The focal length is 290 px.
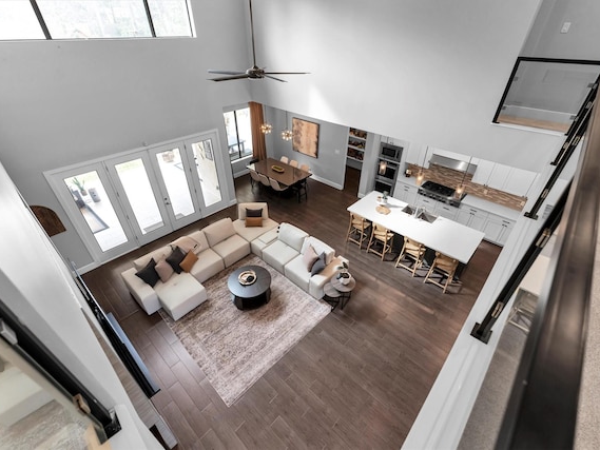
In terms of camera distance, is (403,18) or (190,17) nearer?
(403,18)

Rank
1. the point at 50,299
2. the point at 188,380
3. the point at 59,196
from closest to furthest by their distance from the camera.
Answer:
1. the point at 50,299
2. the point at 188,380
3. the point at 59,196

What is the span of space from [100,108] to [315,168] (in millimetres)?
5911

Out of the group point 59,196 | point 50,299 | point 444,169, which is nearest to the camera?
point 50,299

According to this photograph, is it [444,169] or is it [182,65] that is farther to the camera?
[444,169]

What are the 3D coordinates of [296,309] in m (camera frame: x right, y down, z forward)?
(-0.05, 1.56, 5.36)

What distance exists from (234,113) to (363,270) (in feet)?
20.2

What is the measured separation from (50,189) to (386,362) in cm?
638

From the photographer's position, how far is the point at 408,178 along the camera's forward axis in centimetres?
789

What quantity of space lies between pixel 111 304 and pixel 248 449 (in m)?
3.57

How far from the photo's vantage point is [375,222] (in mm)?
6245

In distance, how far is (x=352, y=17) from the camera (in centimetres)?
499

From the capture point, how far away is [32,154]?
15.9ft

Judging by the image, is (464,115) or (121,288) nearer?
(464,115)

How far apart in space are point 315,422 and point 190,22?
7327 millimetres

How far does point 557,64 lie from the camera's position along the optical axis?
11.6 ft

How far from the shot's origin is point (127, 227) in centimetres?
636

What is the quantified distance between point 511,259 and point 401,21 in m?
4.11

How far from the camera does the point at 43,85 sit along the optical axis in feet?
15.2

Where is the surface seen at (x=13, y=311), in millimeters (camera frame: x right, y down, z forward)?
(-738, 223, 767)

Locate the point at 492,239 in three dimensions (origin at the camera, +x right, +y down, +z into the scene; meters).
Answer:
(4.66, 0.36, 6.87)

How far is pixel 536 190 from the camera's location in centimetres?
346

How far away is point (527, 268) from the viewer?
4.86 ft
